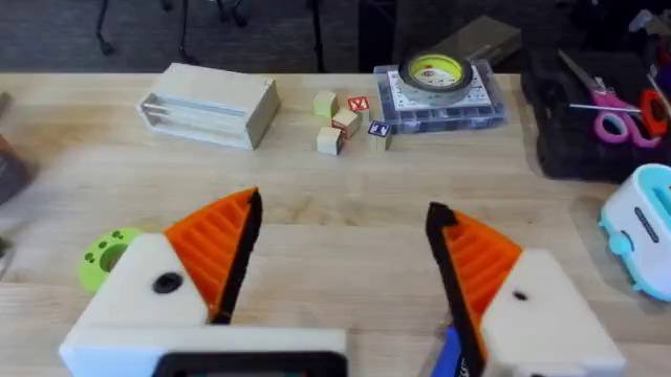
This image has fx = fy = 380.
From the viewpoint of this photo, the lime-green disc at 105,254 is 47.3 centimetres away.
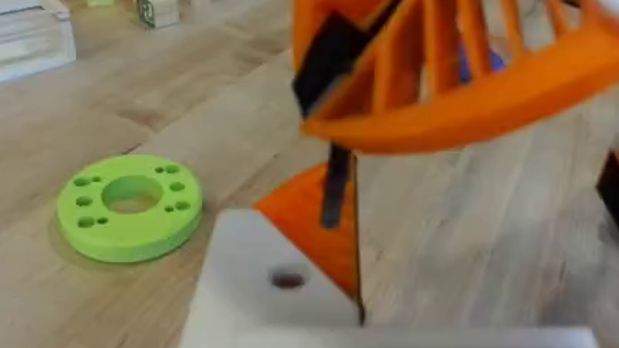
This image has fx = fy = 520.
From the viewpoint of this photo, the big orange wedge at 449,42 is 10.6 centimetres away.
